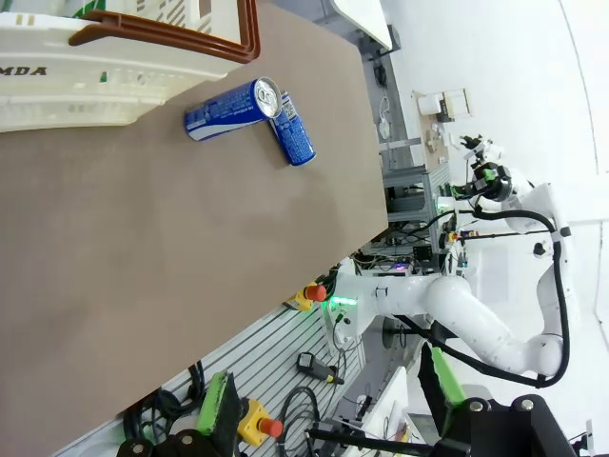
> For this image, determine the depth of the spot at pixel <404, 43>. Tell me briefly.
The spot at pixel <404, 43> has a depth from the camera of 142.6 inches.
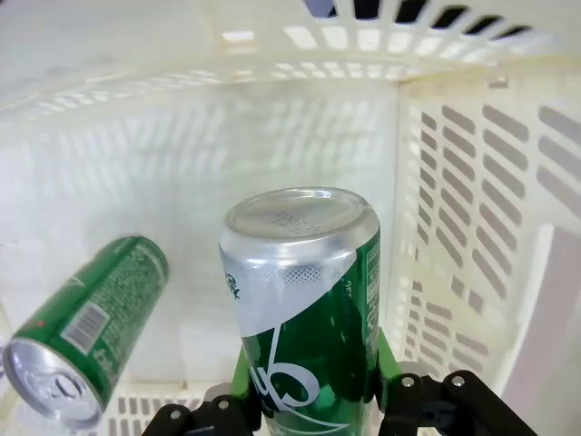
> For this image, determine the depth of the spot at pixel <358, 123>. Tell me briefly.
The spot at pixel <358, 123> has a depth from the camera of 8.4 inches.
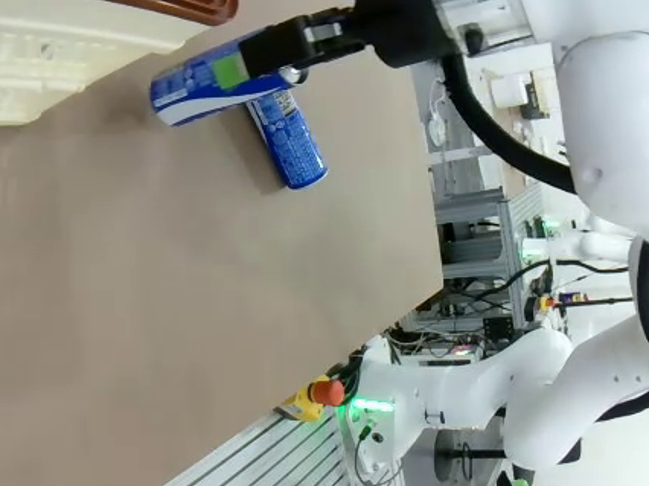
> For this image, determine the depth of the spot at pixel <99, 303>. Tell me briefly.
The spot at pixel <99, 303> has a depth from the camera of 17.9 inches.
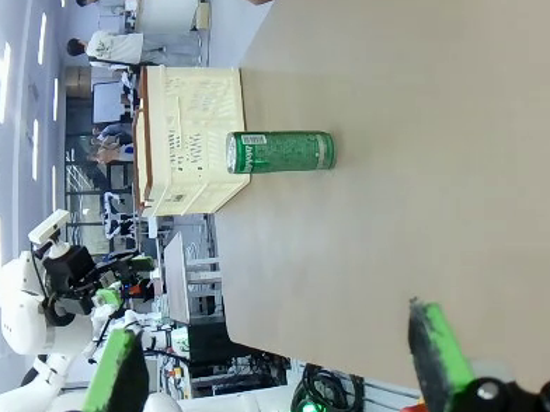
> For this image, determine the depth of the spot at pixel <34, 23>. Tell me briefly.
The spot at pixel <34, 23> has a depth from the camera of 201.0 inches.
